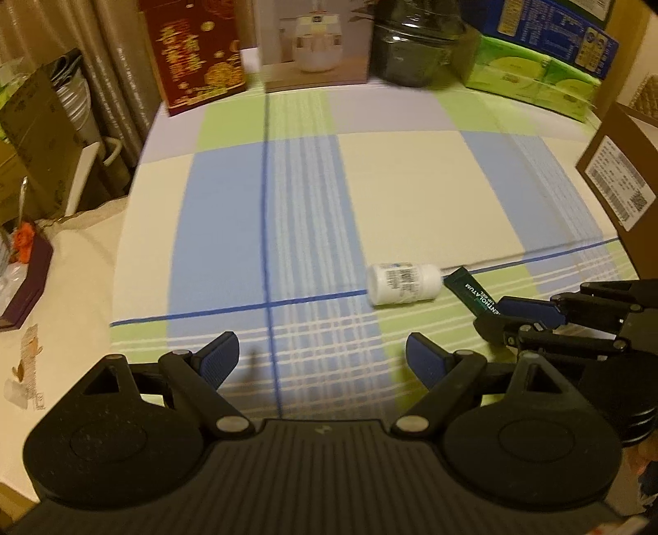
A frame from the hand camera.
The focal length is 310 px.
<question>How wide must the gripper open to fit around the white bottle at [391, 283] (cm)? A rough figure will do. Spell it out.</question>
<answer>Three centimetres.</answer>
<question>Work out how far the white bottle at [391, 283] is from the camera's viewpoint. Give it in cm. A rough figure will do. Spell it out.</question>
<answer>Nineteen centimetres.</answer>
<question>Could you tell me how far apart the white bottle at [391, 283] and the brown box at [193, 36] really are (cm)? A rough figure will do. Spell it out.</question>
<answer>Thirty-one centimetres.</answer>
